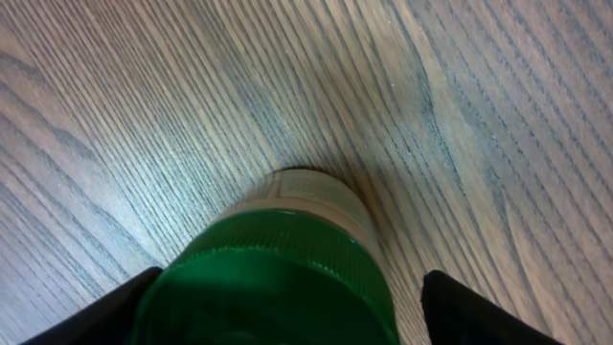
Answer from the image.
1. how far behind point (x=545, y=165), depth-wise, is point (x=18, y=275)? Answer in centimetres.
4.6 cm
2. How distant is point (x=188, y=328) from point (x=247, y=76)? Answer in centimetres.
10.7 cm
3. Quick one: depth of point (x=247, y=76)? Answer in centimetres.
14.1 cm
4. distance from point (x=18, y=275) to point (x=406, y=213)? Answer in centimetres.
22.0 cm
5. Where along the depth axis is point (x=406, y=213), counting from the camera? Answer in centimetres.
14.4 cm
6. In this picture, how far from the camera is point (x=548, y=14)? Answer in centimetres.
12.3 cm
